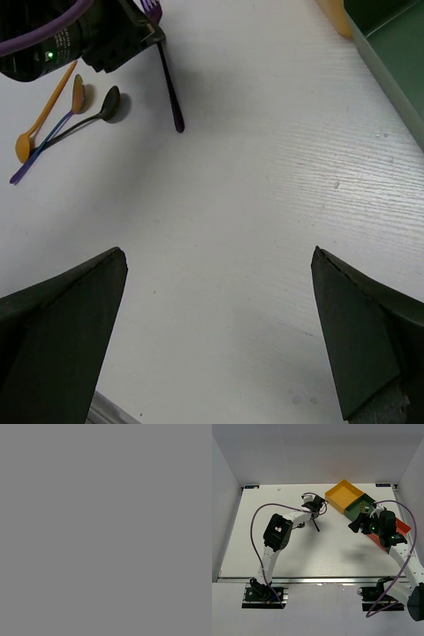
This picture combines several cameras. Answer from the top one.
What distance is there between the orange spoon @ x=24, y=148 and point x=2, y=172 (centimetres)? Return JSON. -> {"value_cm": 8.1}
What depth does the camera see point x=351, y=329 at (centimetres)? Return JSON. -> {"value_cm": 9.9}
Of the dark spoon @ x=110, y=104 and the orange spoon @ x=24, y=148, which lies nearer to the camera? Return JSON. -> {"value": "dark spoon"}
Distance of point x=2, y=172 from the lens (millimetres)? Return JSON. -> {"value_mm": 573}
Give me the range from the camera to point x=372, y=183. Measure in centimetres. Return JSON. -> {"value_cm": 27.7}
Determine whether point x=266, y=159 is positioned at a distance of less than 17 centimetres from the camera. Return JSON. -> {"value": false}
